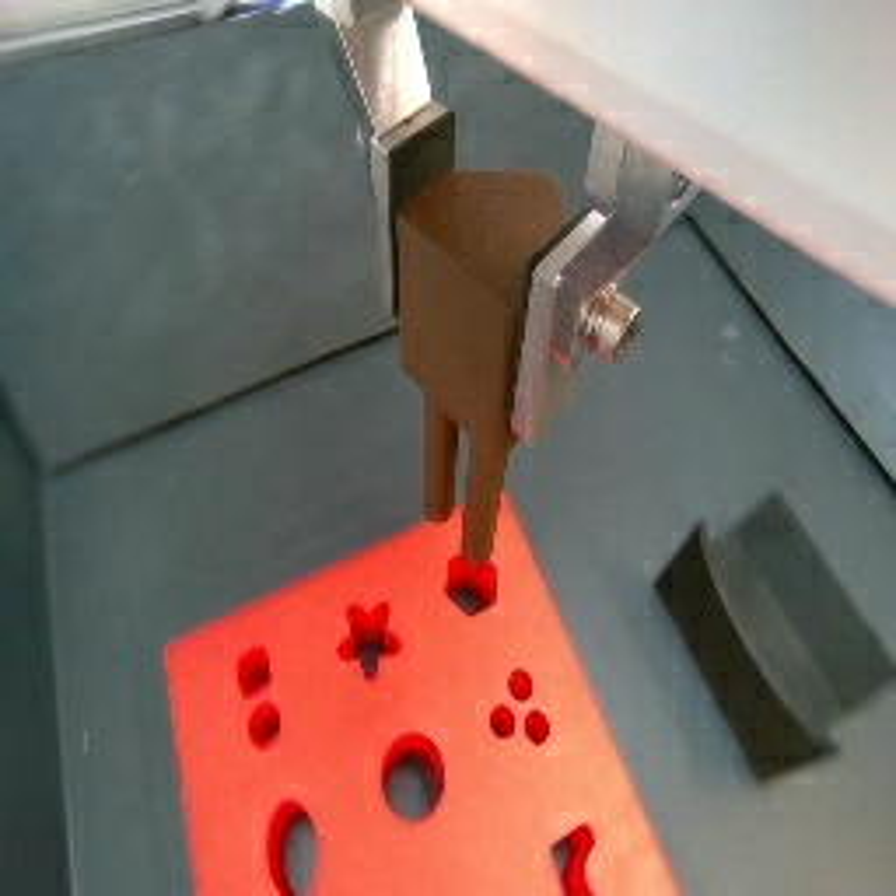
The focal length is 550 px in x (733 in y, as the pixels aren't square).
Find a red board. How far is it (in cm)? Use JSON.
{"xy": [278, 715], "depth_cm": 32.5}
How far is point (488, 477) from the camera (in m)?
0.159
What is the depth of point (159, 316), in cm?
42.9
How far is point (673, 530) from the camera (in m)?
0.438
